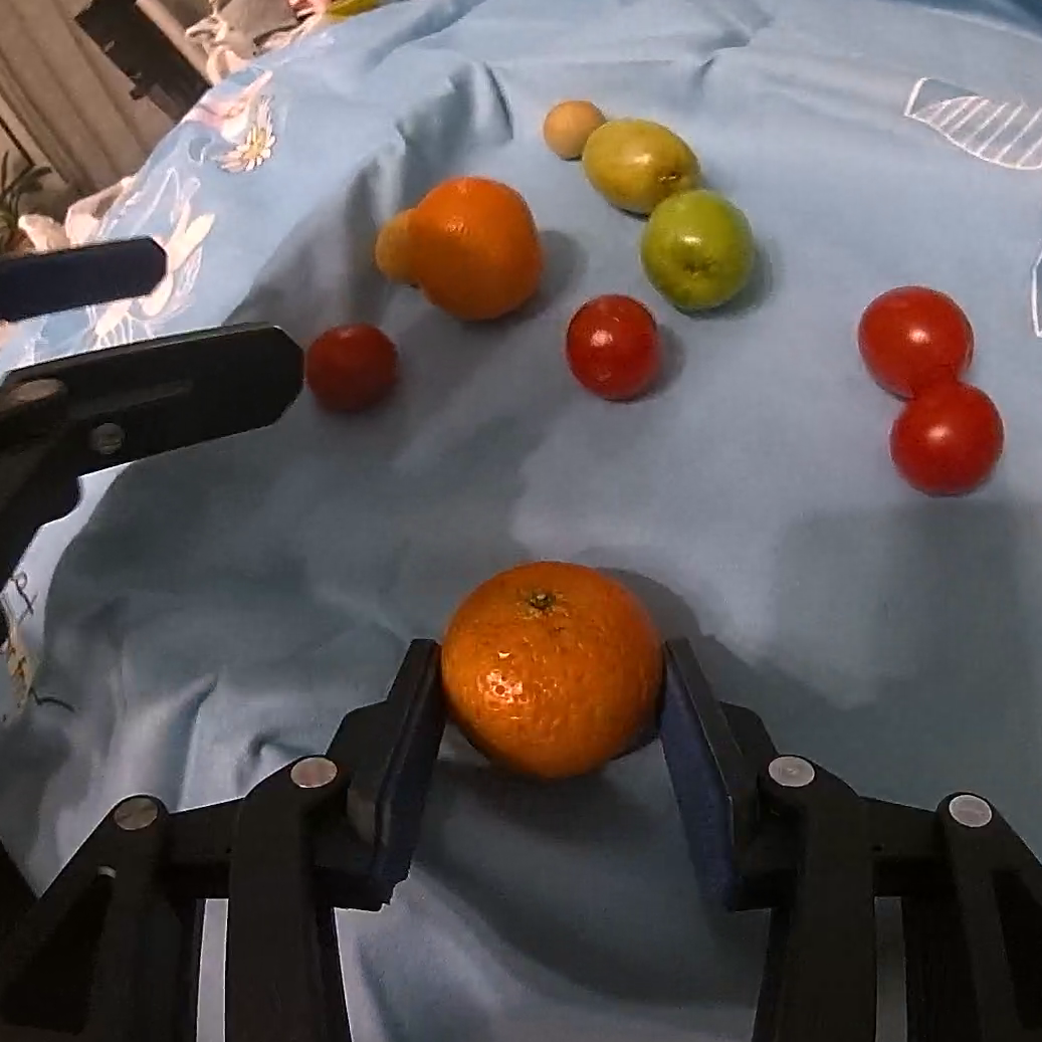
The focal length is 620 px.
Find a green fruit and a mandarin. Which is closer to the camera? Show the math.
Green fruit: at (635, 163), depth ≈ 18.1 cm
Mandarin: at (552, 652), depth ≈ 9.7 cm
Compare the depths: 9.7 < 18.1
Closer to the camera: mandarin
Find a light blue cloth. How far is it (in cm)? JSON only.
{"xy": [903, 118], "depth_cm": 17.5}
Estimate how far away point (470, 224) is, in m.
0.163
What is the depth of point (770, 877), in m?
0.061
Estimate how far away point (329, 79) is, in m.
0.320
